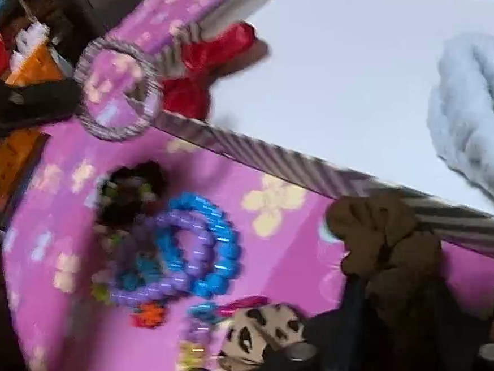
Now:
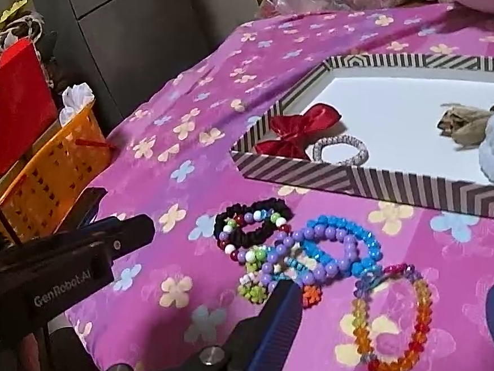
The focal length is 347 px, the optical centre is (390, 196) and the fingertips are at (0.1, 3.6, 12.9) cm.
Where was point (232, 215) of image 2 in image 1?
[115, 180]
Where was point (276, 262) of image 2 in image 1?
[123, 259]
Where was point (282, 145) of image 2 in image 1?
[178, 84]
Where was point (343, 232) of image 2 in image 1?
[199, 226]
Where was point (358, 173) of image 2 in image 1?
[224, 138]
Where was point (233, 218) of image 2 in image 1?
[115, 183]
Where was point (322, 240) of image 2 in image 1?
[178, 232]
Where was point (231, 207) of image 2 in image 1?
[116, 169]
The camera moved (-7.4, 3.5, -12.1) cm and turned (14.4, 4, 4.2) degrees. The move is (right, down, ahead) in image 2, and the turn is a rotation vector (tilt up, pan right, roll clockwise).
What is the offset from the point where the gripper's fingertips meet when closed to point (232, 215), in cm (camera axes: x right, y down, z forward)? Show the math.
Match in image 1: (115, 180)
Lens distortion: too large to triangulate
Depth ≈ 30.4 cm
Right of the camera ≈ -15.0 cm
Down from the camera ≈ 1.8 cm
From the fingertips = (right, down, depth) - fingertips = (-15.0, 1.8, 30.4) - (0.1, 3.6, 12.9) = (-15.1, -1.8, 17.5) cm
Between the fingers? no
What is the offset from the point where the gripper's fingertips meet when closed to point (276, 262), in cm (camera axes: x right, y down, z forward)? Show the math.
Match in image 1: (123, 259)
Lens distortion: too large to triangulate
Depth ≈ 25.1 cm
Right of the camera ≈ -8.7 cm
Down from the camera ≈ 5.0 cm
From the fingertips = (right, down, depth) - fingertips = (-8.7, 5.0, 25.1) - (0.1, 3.6, 12.9) = (-8.8, 1.4, 12.2) cm
Between the fingers? no
